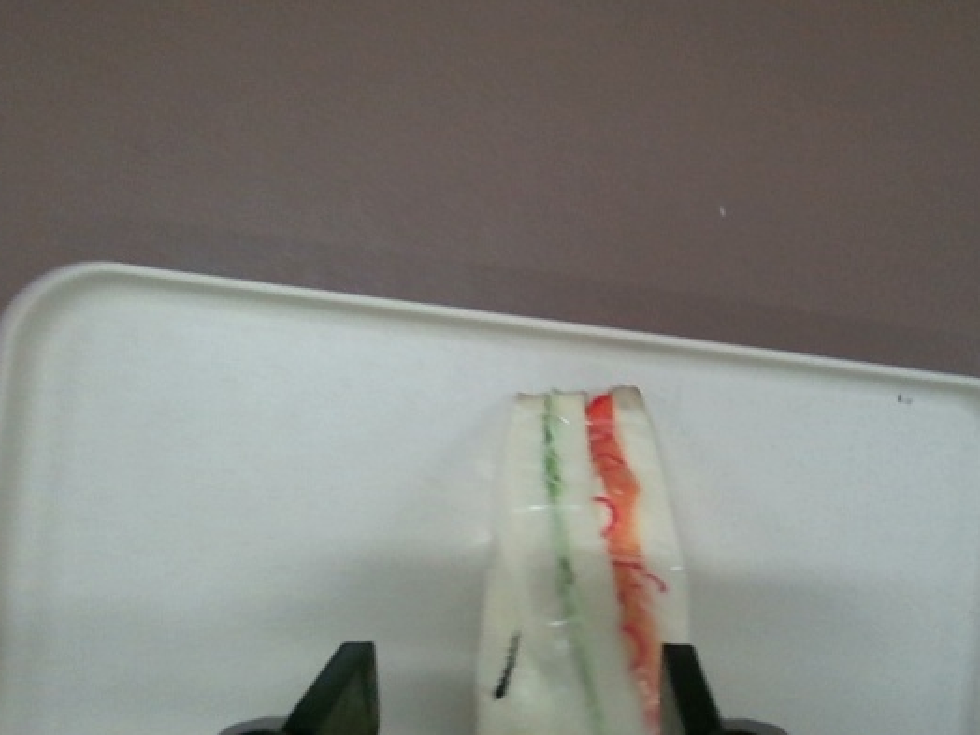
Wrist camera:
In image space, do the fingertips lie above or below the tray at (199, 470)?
In the frame, the fingertips are below the tray at (199, 470).

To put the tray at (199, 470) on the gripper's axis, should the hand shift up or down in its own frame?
It's up in the gripper's frame.

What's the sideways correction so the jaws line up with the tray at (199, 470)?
Something like 11.9 cm to the left.

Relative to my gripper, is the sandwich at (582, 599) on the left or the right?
Right.

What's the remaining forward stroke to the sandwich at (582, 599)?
Looks like 6.1 cm.

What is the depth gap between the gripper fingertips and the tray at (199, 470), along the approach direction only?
Around 9.6 cm forward.

